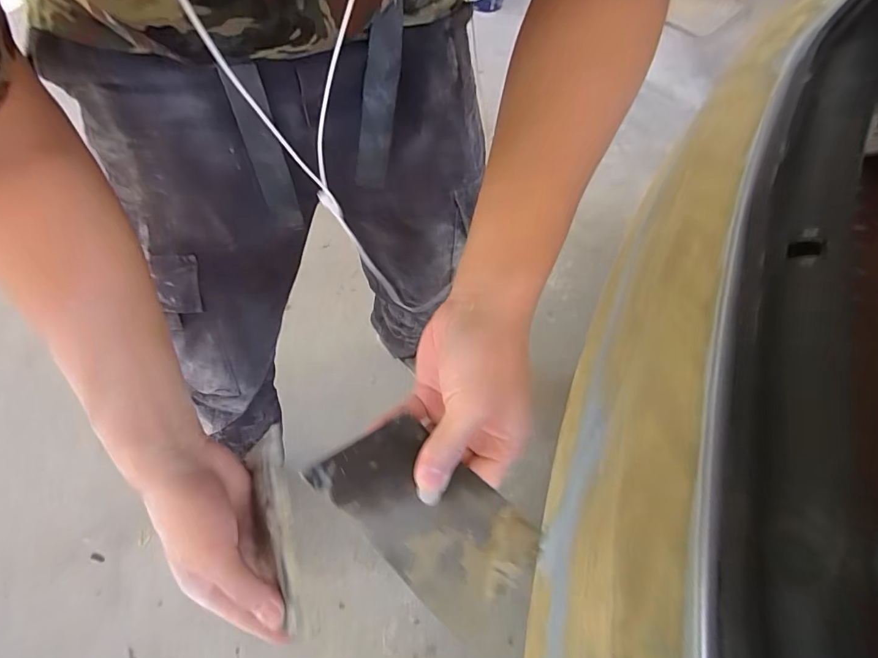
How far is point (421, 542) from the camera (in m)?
0.254
